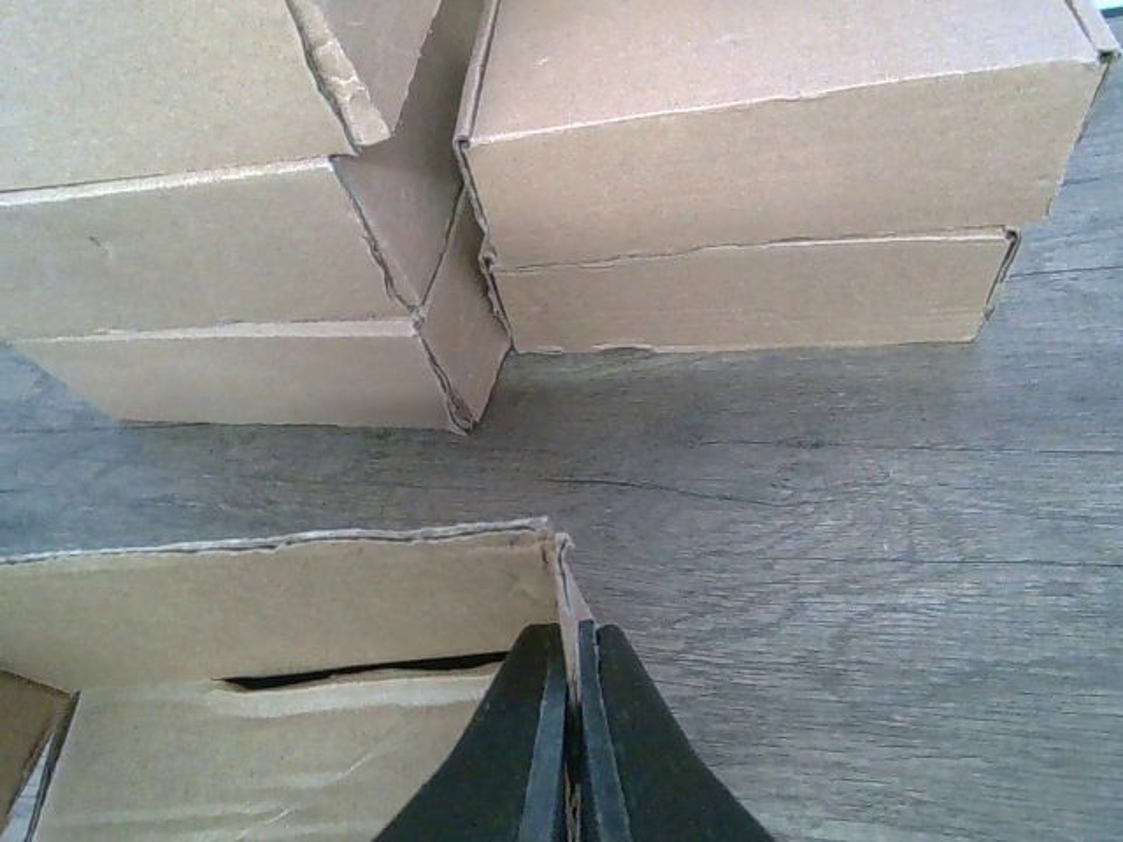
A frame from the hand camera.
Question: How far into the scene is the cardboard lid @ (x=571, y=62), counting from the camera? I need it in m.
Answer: 0.223

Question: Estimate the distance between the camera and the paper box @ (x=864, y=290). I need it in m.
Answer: 0.242

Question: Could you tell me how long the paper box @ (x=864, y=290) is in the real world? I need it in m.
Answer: 0.178

